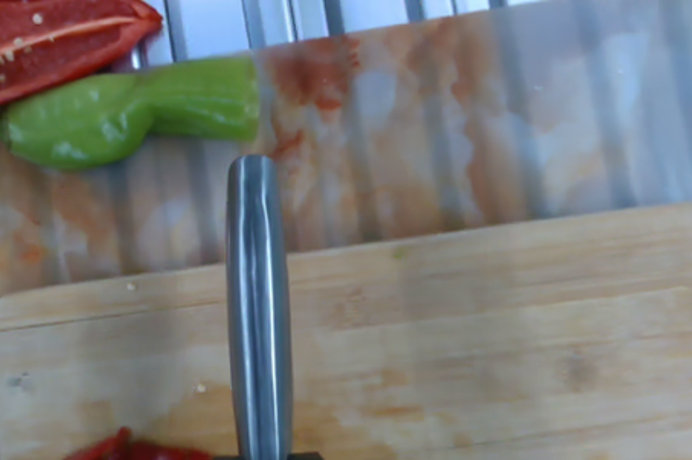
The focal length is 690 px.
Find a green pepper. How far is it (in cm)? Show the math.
Location: (78, 127)
Opposite edges: (99, 75), (115, 160)
Apparent size = sqrt((115 - 99)^2 + (160 - 75)^2) = 86 px
Real size: about 4.2 cm
Distance = focal length * real size / apparent size = 690 * 4.2 / 86 = 33.7 cm
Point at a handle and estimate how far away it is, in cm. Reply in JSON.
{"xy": [258, 363], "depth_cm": 15.7}
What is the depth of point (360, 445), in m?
0.313
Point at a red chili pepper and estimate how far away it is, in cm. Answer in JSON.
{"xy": [14, 47], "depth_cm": 32.3}
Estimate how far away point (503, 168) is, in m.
0.335
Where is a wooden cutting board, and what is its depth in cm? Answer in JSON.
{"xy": [515, 358], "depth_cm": 31.1}
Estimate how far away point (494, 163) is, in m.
0.335
